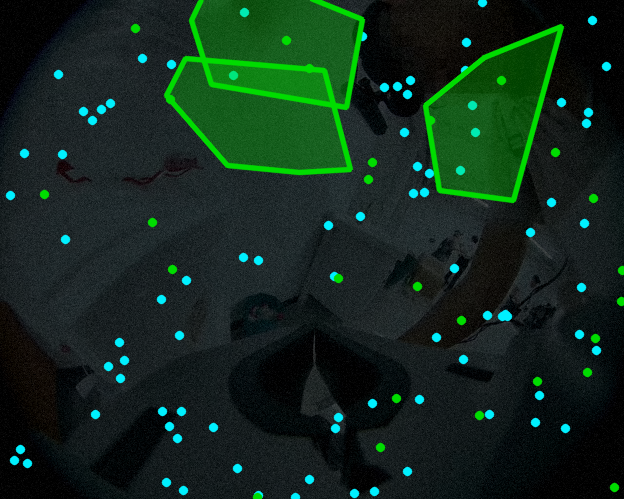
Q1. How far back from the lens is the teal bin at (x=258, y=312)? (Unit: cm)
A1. 71.7 centimeters

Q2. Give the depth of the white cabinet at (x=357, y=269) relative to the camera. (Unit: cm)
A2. 89.8 centimeters

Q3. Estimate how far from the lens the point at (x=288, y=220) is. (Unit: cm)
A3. 73.2 centimeters

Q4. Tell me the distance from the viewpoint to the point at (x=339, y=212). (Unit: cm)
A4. 105.7 centimeters

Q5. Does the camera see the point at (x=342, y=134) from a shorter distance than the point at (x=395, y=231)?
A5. yes

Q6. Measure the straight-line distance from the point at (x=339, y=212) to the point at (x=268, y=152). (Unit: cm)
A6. 69.1 centimeters

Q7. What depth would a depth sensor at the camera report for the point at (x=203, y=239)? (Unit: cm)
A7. 16.9 centimeters

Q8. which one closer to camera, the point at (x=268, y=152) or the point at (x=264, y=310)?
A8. the point at (x=268, y=152)

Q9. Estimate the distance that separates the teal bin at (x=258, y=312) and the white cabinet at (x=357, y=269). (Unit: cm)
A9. 63.0 centimeters

